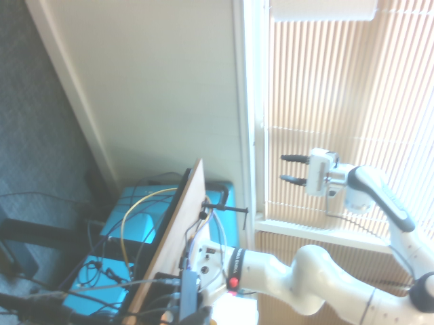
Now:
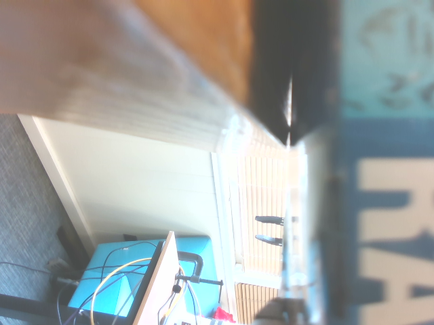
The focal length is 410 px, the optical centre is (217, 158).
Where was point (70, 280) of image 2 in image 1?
[96, 221]
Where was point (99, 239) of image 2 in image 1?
[124, 184]
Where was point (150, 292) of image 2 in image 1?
[179, 211]
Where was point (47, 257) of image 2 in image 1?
[75, 198]
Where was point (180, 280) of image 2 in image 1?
[206, 208]
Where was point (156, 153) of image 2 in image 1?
[181, 95]
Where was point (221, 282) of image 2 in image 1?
[246, 211]
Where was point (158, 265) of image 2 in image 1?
[185, 189]
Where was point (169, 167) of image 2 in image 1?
[193, 110]
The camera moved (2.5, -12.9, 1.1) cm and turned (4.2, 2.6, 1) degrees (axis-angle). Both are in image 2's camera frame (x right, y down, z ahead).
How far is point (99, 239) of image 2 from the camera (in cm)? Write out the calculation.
Match in image 1: (124, 184)
Lens distortion: small
Without the rotation = (124, 184) rotated by (-4.2, -2.6, -1) degrees = (104, 217)
Parallax in y = 217 - 239 = -22 px
Pixels from centre = 217 - 158 = 59 px
Depth = (focal length * move down - pixels from centre * move ahead) / parallax = (410 * (-12.9) - 59 * 1.1) / (-22) = (-5289 - 64.9) / (-22) = -5353.9 / (-22) = 243.4 cm
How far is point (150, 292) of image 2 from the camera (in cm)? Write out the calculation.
Match in image 1: (179, 211)
Lens distortion: small
Without the rotation = (179, 211) rotated by (-4.2, -2.6, -1) degrees = (161, 243)
Parallax in y = 243 - 292 = -49 px
Pixels from centre = 243 - 158 = 85 px
Depth = (focal length * move down - pixels from centre * move ahead) / parallax = (410 * (-12.9) - 85 * 1.1) / (-49) = (-5289 - 93.5) / (-49) = -5382.5 / (-49) = 109.8 cm
